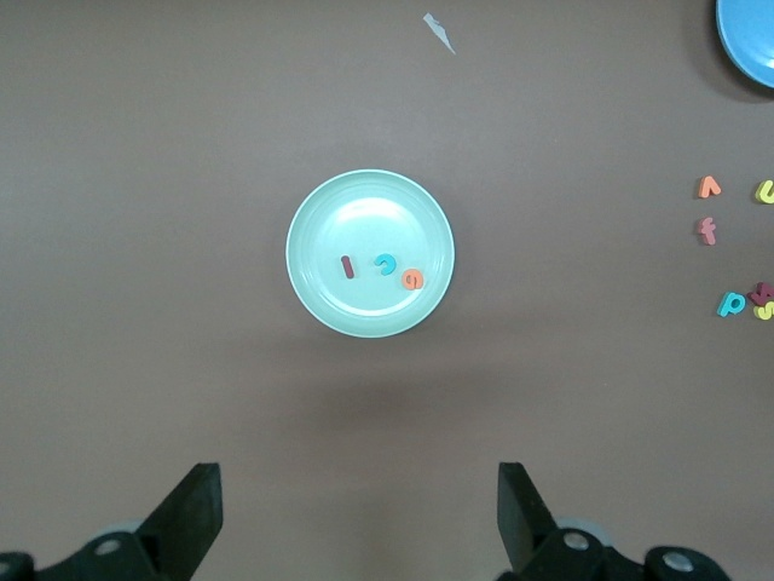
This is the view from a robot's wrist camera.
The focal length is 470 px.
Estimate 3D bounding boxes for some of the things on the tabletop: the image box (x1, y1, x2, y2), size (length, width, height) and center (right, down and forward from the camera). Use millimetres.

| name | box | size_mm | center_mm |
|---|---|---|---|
| mint green plate | [285, 169, 455, 338] | [194, 192, 18] | [-20, -42, 565] |

